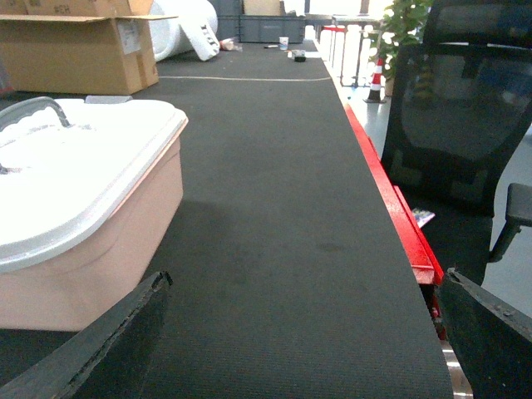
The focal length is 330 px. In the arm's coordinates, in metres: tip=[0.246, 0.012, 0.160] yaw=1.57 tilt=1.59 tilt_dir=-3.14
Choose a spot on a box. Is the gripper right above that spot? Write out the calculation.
Box: at (91, 249)
Where the gripper would land: below the image
Error right in the image ~ -0.158 m
Error up in the image ~ 0.141 m
Image right, in the arm's axes = (cos(yaw), sin(yaw)) = (cos(1.57), sin(1.57)) = (0.001, 1.000)
Image up, in the arm's axes = (-sin(yaw), cos(yaw)) = (-1.000, 0.001)
Move = error right * image right + error up * image up = -0.158 * (0.001, 1.000) + 0.141 * (-1.000, 0.001) = (-0.141, -0.158) m
New position = tip + move = (0.246, 0.012) + (-0.141, -0.158) = (0.105, -0.146) m
Length of the move = sqrt((-0.141)**2 + (-0.158)**2) = 0.212 m
Lined up (within 0.02 m)? 0.212 >= 0.02, so no
